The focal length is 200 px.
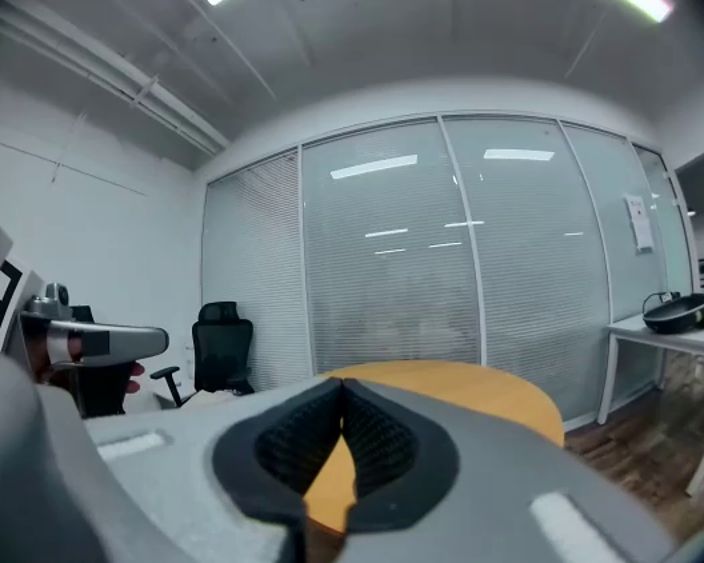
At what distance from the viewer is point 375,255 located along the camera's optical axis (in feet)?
4.051

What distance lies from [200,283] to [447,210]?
205.3cm

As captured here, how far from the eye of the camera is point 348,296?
4.141 ft

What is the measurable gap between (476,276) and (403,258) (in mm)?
449

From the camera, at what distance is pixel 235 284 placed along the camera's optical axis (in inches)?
57.79

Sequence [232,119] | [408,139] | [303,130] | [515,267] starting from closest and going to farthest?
[515,267] < [408,139] < [303,130] < [232,119]

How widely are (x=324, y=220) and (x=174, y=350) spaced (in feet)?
5.632

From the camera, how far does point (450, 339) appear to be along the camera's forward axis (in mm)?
1100

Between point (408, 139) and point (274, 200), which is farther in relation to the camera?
point (274, 200)

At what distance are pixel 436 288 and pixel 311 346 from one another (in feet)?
2.862

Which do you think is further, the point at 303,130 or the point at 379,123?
the point at 303,130

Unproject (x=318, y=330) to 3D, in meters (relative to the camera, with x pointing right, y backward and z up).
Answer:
(-0.223, -1.297, -0.323)

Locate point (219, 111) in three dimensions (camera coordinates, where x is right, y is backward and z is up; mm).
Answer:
(-1568, -1674, 2032)

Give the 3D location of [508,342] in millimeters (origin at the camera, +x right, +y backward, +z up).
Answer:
(928, -1003, -361)

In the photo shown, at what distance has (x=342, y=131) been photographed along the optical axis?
1.314m

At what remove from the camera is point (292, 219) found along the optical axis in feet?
4.523

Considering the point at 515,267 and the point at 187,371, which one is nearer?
the point at 515,267

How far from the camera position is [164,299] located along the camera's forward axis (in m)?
1.357

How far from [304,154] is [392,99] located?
0.841m

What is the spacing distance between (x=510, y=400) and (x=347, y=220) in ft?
4.073

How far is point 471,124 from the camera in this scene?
1.112m

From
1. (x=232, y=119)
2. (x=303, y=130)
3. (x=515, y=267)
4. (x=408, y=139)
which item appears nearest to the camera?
(x=515, y=267)

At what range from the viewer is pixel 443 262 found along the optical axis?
1.134 m
